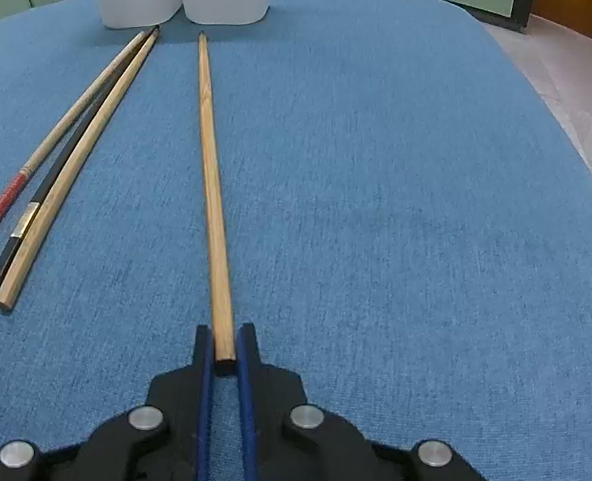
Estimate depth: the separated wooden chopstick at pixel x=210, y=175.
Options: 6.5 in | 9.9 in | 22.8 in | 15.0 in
6.5 in
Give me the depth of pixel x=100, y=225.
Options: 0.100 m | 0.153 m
0.153 m
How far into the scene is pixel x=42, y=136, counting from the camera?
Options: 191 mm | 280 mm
191 mm
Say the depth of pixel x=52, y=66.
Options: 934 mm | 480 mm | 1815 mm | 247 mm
247 mm
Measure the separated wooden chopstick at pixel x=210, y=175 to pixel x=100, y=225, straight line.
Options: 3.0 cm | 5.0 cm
5.0 cm
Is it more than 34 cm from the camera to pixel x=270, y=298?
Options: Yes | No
No
